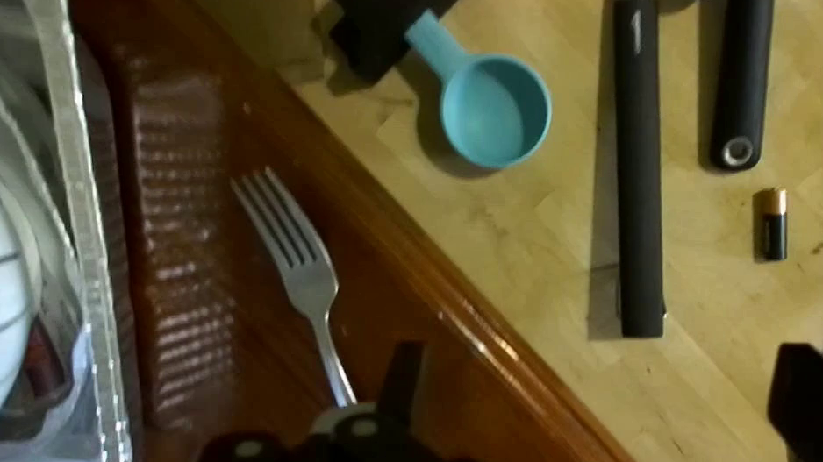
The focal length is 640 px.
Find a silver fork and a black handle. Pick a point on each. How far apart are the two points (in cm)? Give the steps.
Silver fork: pixel (284, 229), depth ≈ 31.5 cm
Black handle: pixel (748, 18), depth ≈ 39.1 cm
Difference in the image plane ≈ 29.3 cm
Depth difference = 39.1 − 31.5 = 7.6 cm
Distance = √(difference in the image plane² + depth difference²) = √(29.3² + 7.6²) = 30.3 cm
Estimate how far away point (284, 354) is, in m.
0.34
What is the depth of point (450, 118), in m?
0.42
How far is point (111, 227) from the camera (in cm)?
29.7
